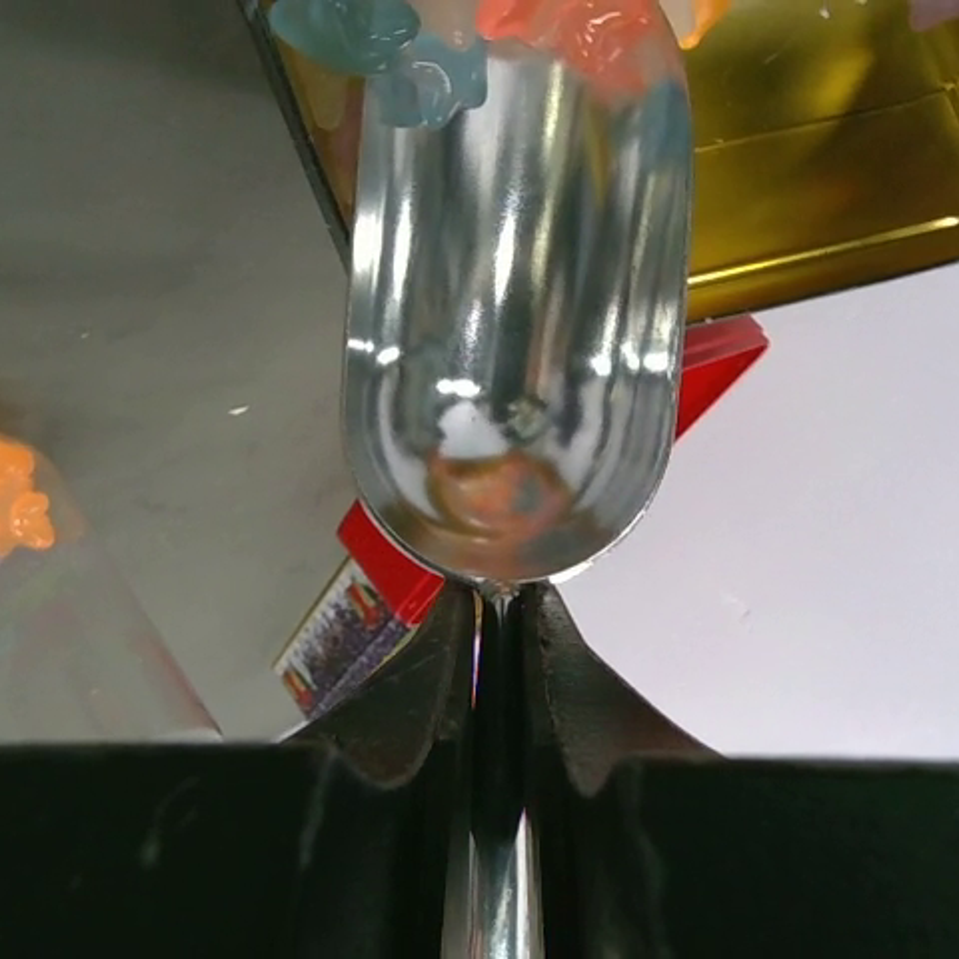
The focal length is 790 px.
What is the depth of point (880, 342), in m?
0.511
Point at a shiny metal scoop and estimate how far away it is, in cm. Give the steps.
Position in the image: (520, 248)
Edges: (500, 581), (531, 50)
Span in the image = √((531 - 500)² + (581 - 50)²) = 532 px
True span ≈ 7.5 cm
Depth = focal length · true span / span in the image = 790 · 7.5 / 532 = 11.1 cm
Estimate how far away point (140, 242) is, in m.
0.170
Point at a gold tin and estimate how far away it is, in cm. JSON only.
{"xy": [872, 148], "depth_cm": 20.0}
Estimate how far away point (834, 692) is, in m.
0.577
